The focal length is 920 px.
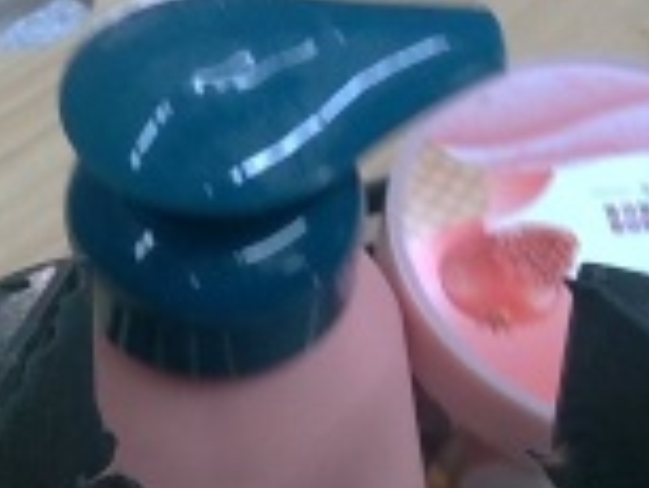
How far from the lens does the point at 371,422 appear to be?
5.47 inches

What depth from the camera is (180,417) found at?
10.4 cm

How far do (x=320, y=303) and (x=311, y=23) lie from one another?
1.36 inches

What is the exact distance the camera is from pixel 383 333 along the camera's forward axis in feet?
0.48

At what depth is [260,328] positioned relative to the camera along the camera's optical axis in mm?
114

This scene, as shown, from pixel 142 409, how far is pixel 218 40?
0.04 meters

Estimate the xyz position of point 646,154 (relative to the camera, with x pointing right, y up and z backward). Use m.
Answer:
(0.067, 0.018, -0.201)

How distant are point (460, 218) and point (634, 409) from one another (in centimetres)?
10.0

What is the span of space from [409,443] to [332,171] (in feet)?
0.21

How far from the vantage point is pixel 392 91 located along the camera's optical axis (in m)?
0.10

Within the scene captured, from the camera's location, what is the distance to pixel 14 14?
32.4 centimetres

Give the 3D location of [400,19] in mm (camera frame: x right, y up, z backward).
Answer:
(8, 25, -106)

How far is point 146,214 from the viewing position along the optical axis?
10.3 centimetres

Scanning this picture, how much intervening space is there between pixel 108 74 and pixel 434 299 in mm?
94

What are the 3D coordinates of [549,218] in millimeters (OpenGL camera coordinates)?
(44, 5, -190)

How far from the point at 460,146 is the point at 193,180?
111 mm

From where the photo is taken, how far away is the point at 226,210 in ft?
0.33

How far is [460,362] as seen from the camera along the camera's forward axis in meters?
0.17
